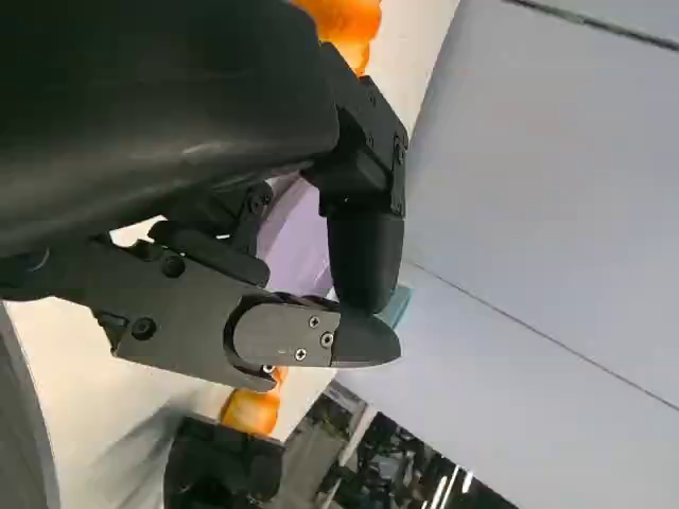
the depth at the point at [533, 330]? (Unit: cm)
Roughly 61.6 centimeters.
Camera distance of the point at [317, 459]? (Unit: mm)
Close to 2172 millimeters.
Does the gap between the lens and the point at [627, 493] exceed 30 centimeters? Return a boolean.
True
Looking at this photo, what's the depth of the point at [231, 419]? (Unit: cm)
46.0 centimeters, roughly.
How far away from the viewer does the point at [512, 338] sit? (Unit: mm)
636 millimeters, roughly.
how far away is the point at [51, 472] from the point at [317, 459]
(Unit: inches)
Estimated: 83.7 inches.
